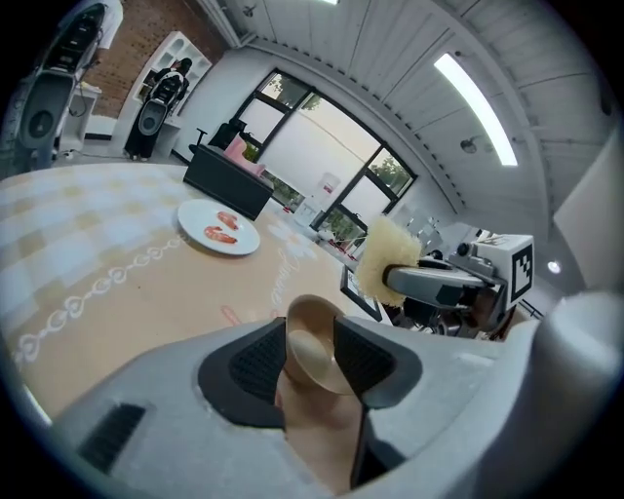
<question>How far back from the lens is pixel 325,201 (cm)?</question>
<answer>In camera coordinates, pixel 325,201 has a depth of 223.5 centimetres.</answer>
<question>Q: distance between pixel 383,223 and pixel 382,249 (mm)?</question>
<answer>Measured point to point, pixel 383,223 and pixel 382,249 are 27 millimetres apart.</answer>
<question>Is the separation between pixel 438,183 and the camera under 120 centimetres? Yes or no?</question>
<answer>no</answer>
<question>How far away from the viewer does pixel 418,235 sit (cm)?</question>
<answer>The range from the camera to pixel 418,235 is 218.3 centimetres.</answer>
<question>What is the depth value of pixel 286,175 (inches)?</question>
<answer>Pixel 286,175 has a depth from the camera of 101.9 inches.</answer>
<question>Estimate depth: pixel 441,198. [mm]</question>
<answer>Pixel 441,198 appears at a camera distance of 2395 millimetres.</answer>
